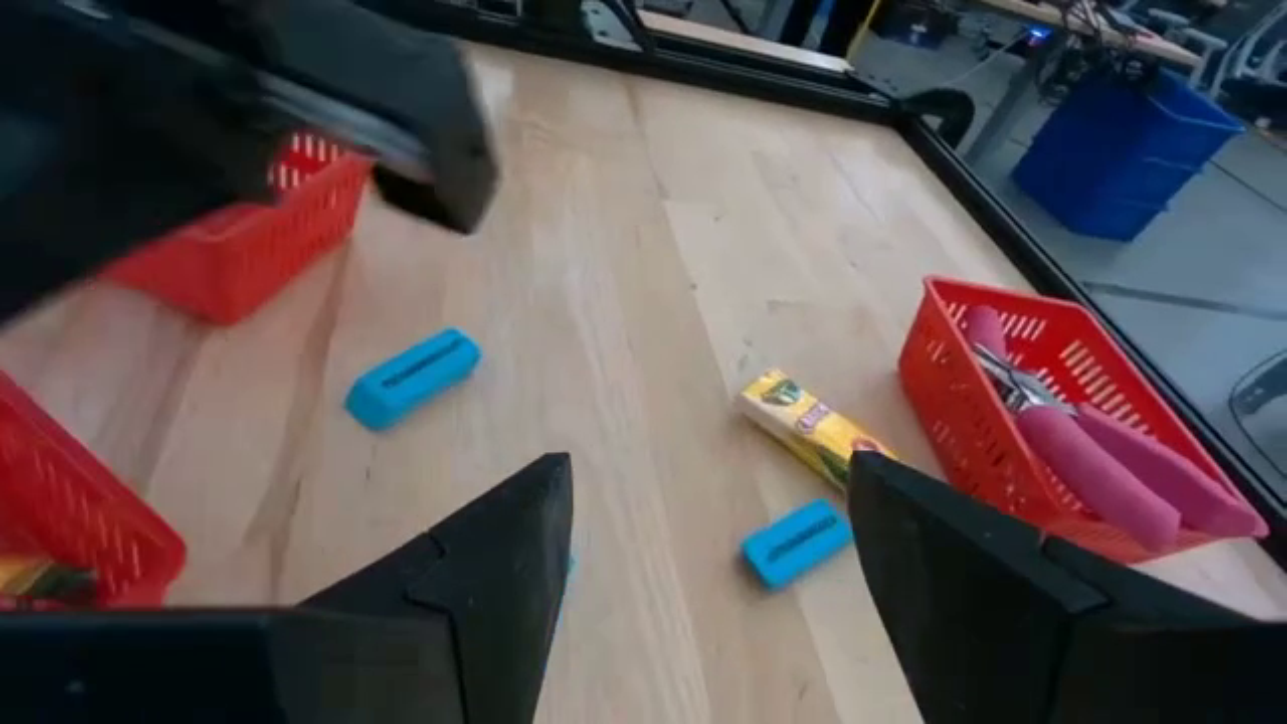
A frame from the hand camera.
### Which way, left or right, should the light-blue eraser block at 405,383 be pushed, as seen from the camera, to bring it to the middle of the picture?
right

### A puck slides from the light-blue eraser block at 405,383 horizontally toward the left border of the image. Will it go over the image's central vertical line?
no

